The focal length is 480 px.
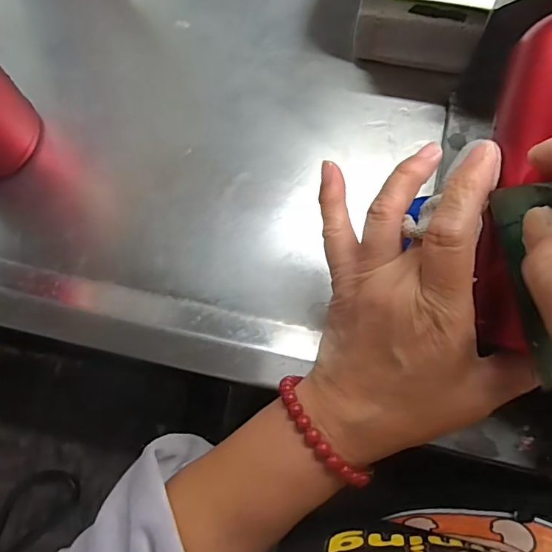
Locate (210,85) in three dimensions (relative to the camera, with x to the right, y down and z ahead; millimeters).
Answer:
(-49, -146, 368)

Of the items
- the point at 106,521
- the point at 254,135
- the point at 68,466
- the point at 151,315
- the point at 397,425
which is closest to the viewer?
the point at 397,425

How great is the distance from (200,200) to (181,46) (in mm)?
130

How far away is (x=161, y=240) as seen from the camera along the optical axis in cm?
34.7

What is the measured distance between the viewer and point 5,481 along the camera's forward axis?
484 millimetres

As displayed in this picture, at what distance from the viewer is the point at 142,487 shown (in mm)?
265

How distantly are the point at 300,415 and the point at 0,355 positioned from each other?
0.406 meters

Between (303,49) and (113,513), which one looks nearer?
(113,513)

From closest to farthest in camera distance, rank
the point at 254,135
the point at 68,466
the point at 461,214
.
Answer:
the point at 461,214, the point at 254,135, the point at 68,466

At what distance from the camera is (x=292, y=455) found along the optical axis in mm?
235

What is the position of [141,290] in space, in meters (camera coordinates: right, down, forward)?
(-0.092, 0.009, 0.336)

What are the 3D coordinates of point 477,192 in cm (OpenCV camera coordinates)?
(8.4, -3.5, 19.6)

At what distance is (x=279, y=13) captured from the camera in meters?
0.381

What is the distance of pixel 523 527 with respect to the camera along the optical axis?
0.305 meters

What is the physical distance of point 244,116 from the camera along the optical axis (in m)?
0.362

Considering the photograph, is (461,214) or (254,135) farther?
(254,135)

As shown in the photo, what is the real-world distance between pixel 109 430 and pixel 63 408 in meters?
0.053

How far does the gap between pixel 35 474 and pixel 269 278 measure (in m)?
0.338

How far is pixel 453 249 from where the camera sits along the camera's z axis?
0.194 metres

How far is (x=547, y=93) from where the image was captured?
0.226m

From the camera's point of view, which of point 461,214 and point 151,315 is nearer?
point 461,214

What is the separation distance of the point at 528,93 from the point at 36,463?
52.2 centimetres

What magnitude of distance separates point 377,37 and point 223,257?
198 mm
